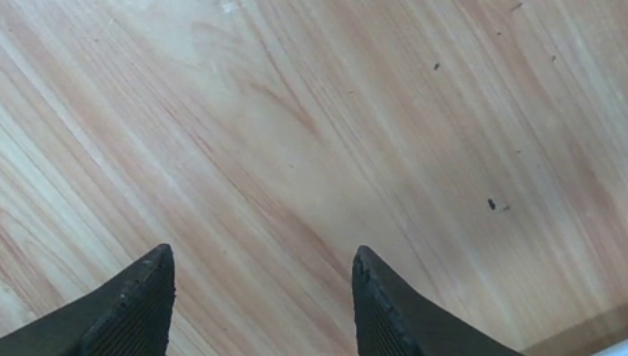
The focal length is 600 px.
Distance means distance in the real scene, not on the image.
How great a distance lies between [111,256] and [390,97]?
0.12 meters

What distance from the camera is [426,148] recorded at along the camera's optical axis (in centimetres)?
21.1

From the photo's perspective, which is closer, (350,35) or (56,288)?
(350,35)

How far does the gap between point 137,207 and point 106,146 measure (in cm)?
2.5

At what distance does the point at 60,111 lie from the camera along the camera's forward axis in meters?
0.20

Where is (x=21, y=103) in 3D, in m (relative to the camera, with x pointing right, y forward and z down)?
(-0.103, 0.204, -0.026)

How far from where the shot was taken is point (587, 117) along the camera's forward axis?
209 mm

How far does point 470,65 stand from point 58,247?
0.530 ft

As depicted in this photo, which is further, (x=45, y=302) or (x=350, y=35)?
(x=45, y=302)

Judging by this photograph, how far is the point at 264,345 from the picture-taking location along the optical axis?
0.749 feet

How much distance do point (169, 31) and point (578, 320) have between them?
18.3 cm

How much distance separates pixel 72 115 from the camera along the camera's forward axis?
206 mm

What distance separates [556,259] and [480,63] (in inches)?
3.07

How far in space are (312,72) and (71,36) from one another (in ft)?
0.27

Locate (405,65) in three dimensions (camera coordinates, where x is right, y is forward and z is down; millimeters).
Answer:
(31, 204, -38)

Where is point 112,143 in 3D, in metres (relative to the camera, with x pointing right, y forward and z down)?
(-0.071, 0.208, -0.012)

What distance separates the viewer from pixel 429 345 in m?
0.08

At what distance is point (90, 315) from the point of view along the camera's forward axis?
95 millimetres

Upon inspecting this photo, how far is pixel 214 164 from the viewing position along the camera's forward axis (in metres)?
0.21

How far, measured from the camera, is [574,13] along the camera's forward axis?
0.658 ft
